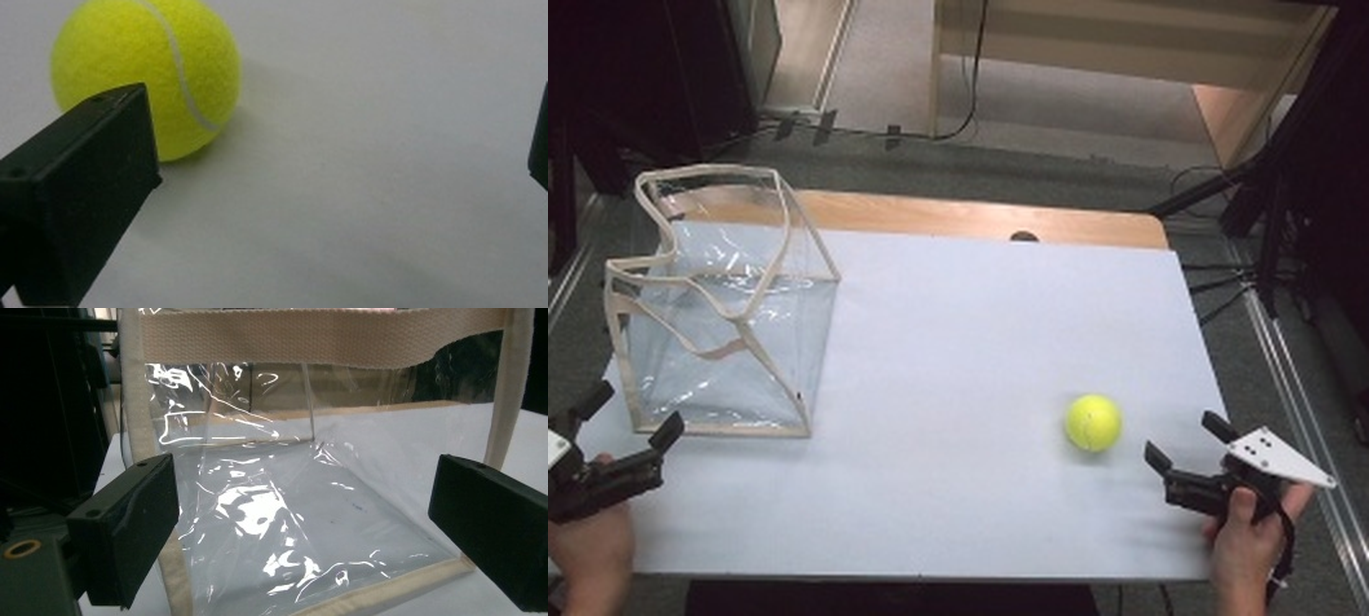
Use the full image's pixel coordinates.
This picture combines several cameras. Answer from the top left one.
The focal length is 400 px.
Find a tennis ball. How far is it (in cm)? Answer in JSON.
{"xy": [147, 70], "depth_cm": 12.4}
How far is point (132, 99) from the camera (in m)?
0.081
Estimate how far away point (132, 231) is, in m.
0.140
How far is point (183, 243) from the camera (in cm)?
13.6
